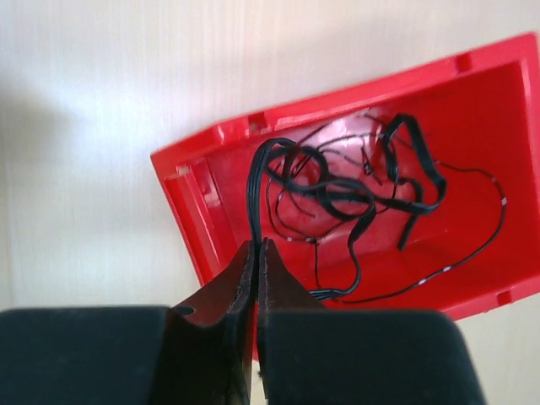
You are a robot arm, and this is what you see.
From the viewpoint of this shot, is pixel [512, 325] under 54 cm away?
Yes.
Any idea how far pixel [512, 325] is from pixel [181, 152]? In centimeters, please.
28.7
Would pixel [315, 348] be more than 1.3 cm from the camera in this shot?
Yes.
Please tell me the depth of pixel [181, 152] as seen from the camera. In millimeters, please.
153
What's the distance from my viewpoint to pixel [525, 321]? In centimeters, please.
26.6
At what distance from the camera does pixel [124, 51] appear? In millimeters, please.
193
